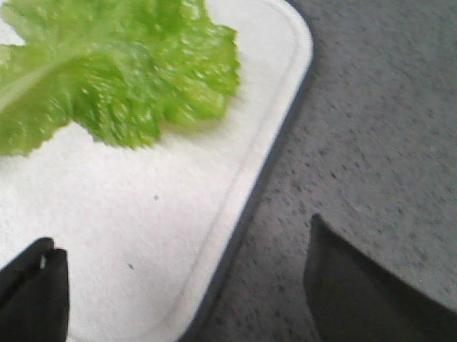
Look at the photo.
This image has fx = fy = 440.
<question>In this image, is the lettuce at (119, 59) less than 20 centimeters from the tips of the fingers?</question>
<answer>yes</answer>
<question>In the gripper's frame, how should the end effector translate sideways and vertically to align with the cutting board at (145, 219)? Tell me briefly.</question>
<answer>Shift 1.9 centimeters left and 3.9 centimeters down.</answer>
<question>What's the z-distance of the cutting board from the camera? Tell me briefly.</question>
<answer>21.6 centimeters, roughly.</answer>
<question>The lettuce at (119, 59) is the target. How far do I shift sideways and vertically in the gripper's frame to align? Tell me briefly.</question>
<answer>Move 3.3 centimeters left and 3.4 centimeters up.</answer>
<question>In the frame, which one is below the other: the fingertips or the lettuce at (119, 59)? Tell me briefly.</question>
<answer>In the frame, the fingertips are below the lettuce at (119, 59).</answer>
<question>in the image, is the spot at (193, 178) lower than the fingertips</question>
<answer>No.</answer>
